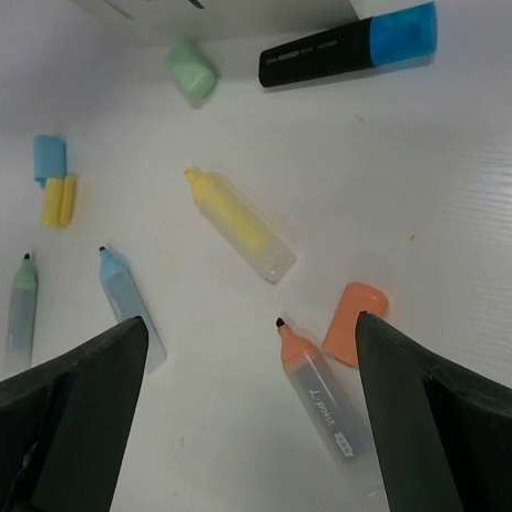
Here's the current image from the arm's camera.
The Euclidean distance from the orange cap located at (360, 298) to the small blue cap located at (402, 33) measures 139 mm.
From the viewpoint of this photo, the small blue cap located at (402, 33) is 224 mm away.
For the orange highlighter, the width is 24 mm.
